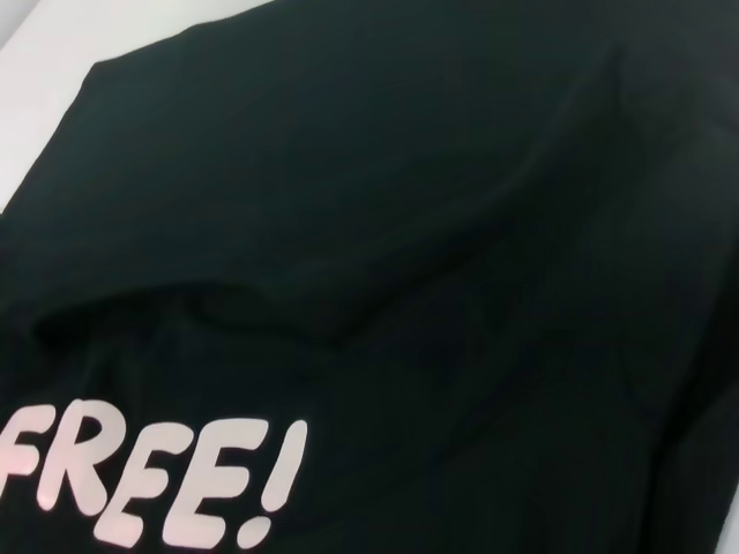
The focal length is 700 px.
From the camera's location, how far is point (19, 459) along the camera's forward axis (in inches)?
14.63

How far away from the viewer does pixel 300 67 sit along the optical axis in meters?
0.465

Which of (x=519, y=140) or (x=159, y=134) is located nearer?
(x=519, y=140)

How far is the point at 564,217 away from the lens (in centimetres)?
29.2

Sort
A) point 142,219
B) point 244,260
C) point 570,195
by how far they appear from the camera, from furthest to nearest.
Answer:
point 142,219, point 244,260, point 570,195

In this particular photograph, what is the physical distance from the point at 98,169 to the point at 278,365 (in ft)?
0.905

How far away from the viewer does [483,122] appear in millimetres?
348

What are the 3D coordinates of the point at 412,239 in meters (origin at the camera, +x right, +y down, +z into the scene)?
(0.016, -0.018, 0.314)

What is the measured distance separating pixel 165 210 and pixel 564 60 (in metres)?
0.250

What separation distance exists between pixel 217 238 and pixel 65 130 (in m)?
0.273

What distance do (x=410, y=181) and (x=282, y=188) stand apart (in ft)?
0.280

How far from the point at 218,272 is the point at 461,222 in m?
0.138

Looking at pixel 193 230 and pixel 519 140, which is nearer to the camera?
pixel 519 140

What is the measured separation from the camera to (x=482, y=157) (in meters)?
0.332

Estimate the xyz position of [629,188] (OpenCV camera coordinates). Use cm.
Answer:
(10.3, -3.7, 28.6)

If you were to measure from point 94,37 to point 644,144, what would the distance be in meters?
0.583

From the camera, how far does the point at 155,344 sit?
1.208ft

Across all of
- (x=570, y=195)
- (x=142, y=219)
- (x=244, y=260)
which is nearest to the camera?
(x=570, y=195)

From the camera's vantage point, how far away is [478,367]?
0.272m

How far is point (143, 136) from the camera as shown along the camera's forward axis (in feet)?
1.678

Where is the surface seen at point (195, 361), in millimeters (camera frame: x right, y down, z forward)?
(-89, 41, 347)

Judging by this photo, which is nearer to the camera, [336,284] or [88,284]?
[336,284]

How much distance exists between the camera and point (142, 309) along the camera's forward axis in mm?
388
